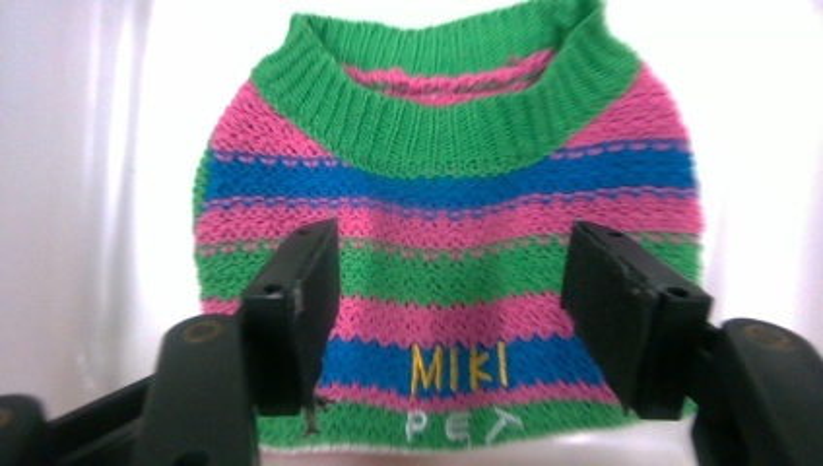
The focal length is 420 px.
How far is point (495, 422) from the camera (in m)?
0.127
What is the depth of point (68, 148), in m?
0.145
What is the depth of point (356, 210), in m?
0.135
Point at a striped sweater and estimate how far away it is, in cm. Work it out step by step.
Pixel: (460, 133)
Edges: (197, 243), (699, 211)
Apparent size = √((699 - 197)² + (243 - 211)²) = 503 px
Physical size ≈ 15.3 cm
Distance from the camera = focal length × physical size / apparent size = 420 × 15.3 / 503 = 12.8 cm
